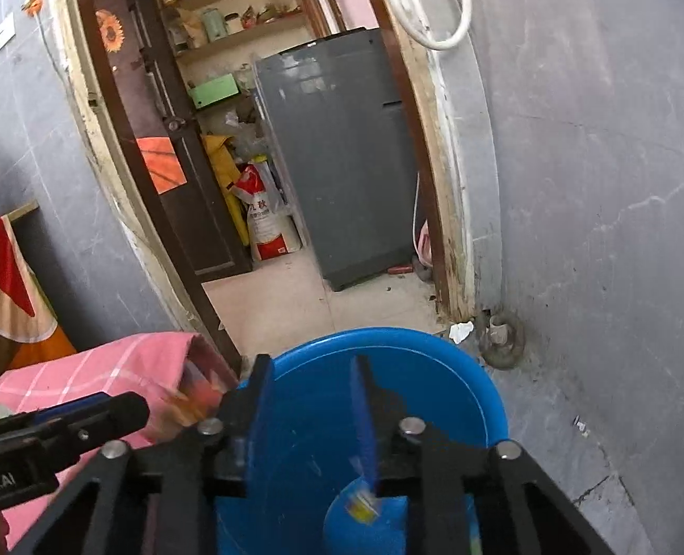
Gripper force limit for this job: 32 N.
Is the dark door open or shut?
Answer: The dark door is open.
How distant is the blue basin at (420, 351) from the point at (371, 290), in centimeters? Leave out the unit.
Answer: 85.3
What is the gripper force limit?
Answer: The gripper force limit is 32 N.
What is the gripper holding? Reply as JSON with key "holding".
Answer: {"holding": null}
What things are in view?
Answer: In view are a blue tub, a pink checked cloth, a dark door, a grey boxy appliance, shelves with items on them, a red and white bag, and the gripper's black jaws.
